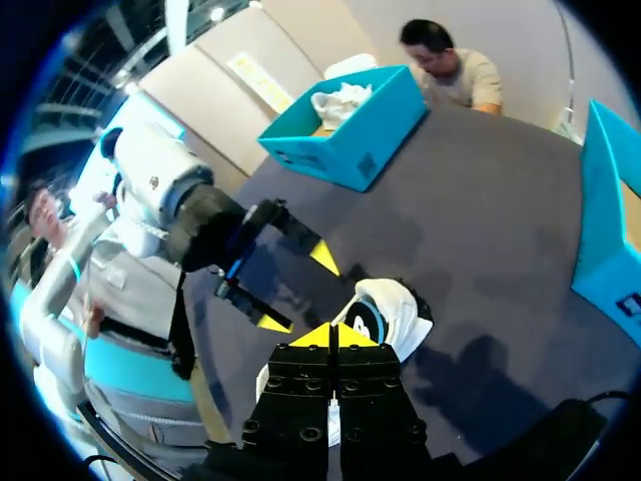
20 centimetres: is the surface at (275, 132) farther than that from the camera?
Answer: yes
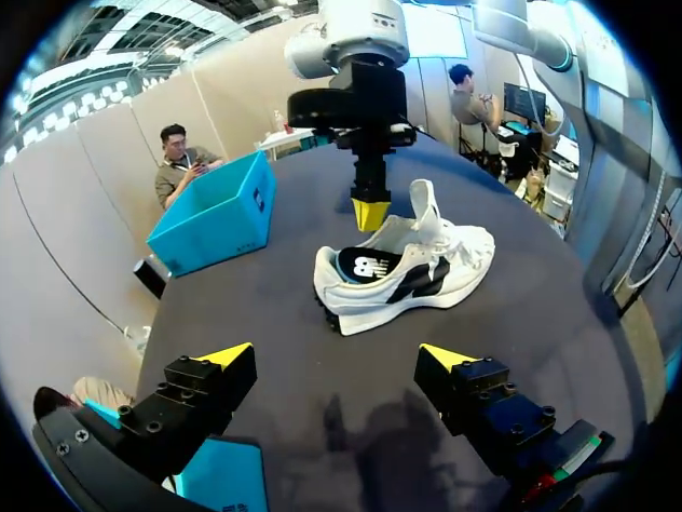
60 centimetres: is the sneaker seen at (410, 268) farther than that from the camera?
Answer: no
